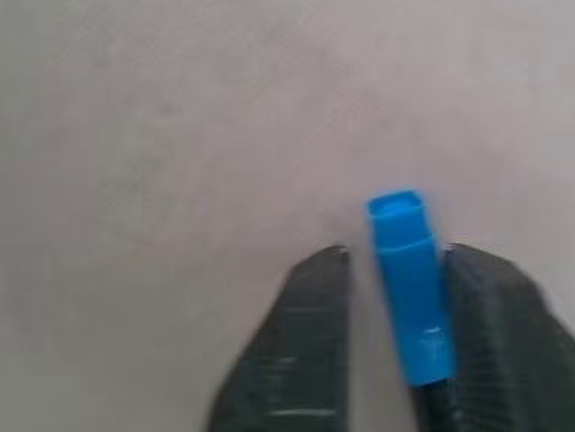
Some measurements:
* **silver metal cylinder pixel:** no silver metal cylinder visible
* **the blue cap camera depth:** 102 millimetres
